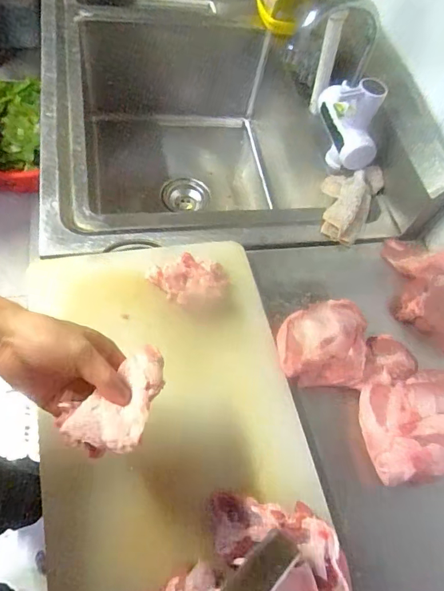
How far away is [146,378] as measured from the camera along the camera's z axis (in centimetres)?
39.6

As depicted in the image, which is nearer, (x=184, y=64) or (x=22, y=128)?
(x=184, y=64)

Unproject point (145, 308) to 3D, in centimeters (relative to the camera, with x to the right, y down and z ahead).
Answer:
(-9.7, 1.6, 56.3)

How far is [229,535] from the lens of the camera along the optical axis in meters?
0.442

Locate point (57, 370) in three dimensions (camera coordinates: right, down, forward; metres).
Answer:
(-0.135, 0.062, 0.367)

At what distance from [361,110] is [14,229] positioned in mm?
1260

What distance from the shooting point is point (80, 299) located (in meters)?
0.561

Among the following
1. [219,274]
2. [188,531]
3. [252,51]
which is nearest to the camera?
[188,531]

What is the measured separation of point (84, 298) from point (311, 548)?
37.5cm

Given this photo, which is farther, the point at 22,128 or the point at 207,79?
the point at 22,128

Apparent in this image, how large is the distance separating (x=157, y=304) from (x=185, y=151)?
0.653 meters

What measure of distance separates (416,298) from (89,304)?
44.0cm

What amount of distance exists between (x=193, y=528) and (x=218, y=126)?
3.127 ft

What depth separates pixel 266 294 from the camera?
639 millimetres

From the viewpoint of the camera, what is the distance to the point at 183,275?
0.577 metres

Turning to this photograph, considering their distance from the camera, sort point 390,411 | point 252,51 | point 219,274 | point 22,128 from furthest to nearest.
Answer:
1. point 22,128
2. point 252,51
3. point 219,274
4. point 390,411

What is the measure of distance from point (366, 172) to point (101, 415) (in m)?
0.591

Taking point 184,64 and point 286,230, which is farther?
point 184,64

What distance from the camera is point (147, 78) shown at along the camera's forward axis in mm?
1184

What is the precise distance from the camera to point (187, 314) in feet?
1.868

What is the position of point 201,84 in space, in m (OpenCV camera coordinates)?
(-0.053, -0.545, 1.157)

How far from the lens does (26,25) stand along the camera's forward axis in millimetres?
1477

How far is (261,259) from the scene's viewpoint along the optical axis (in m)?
0.663
